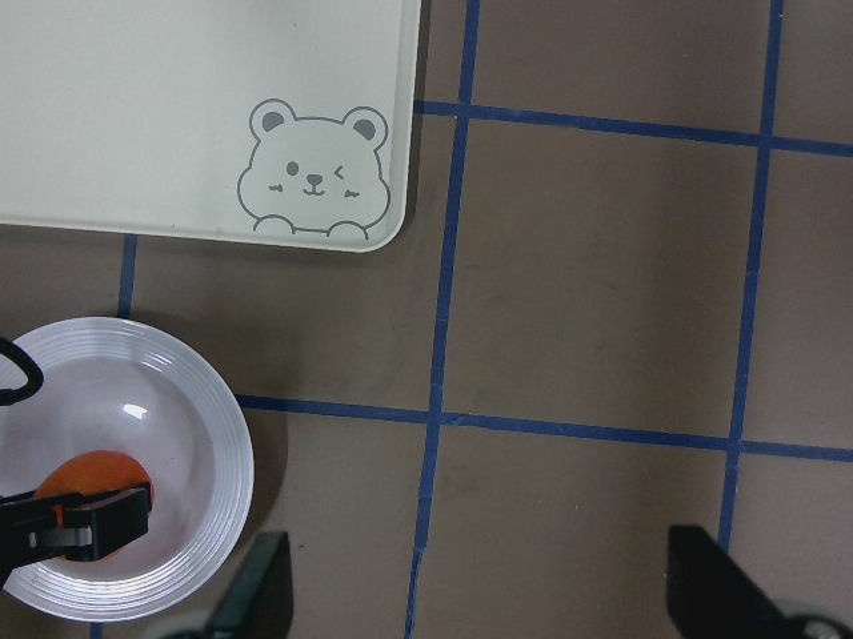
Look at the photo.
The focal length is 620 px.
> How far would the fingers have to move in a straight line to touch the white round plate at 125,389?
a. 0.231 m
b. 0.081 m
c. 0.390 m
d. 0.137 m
c
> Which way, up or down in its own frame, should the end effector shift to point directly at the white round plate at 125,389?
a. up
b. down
b
